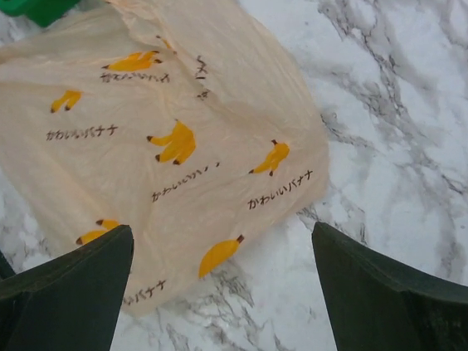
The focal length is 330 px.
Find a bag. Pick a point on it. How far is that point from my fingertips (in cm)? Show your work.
Where the fingertips would meet: pixel (222, 230), depth ≈ 14.9 cm
Bag: pixel (156, 114), depth ≈ 32.6 cm
Ahead = object depth - fingertip depth = 32.6 - 14.9 = 17.7 cm
Right of the fingertips ≈ -7.3 cm
Down from the fingertips ≈ -9.3 cm
Total distance = sqrt(ahead^2 + right^2 + down^2) = sqrt(17.7^2 + (-7.3)^2 + (-9.3)^2) = 21.3 cm
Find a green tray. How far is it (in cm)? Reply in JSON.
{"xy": [44, 3], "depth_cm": 35.8}
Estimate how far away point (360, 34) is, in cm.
37.9
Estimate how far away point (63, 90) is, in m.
0.32
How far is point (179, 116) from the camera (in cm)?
32.9
